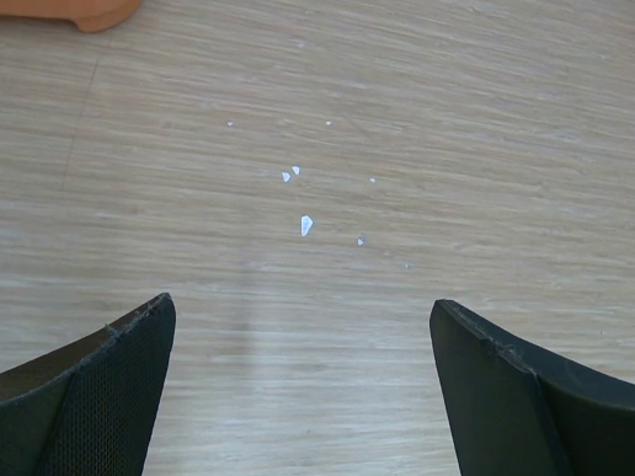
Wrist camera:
[request] How far is the small white scrap @ (307, 222) from the end of the gripper fingers?
[reply] 234 millimeters
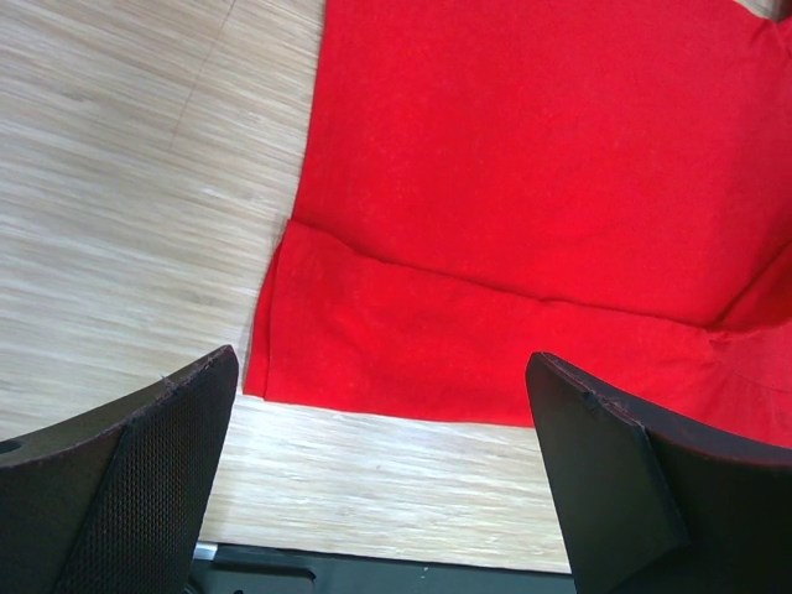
[request] How far is the red cloth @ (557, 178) from the end of the gripper fingers?
[reply] 265 millimeters
